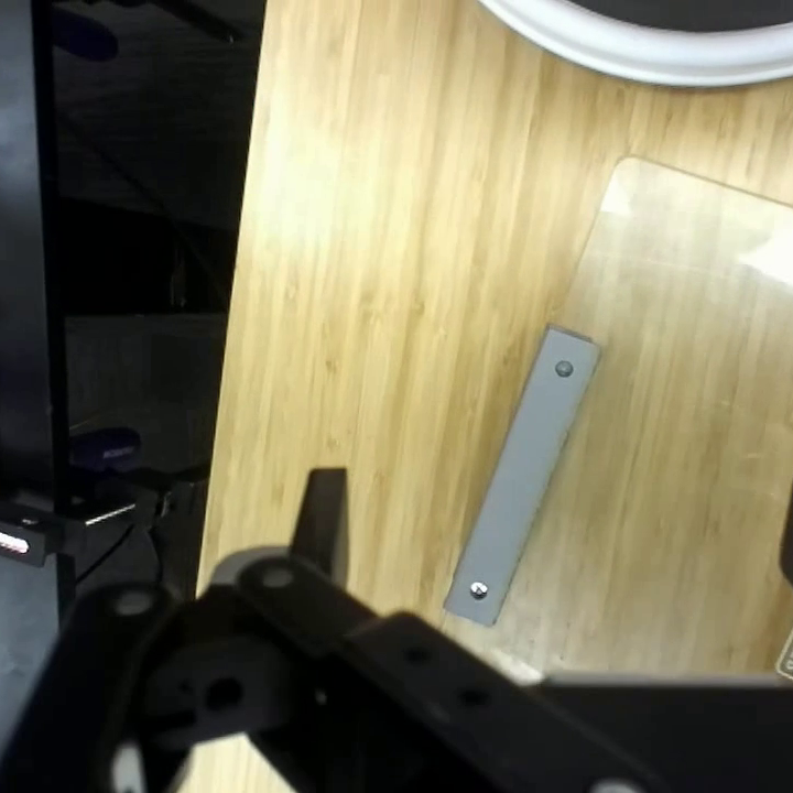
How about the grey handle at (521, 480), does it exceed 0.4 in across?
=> yes
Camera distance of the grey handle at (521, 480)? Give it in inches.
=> In camera coordinates, the grey handle at (521, 480) has a depth of 13.1 in.
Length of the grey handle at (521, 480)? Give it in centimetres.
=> The real-world length of the grey handle at (521, 480) comes to approximately 12.9 cm.
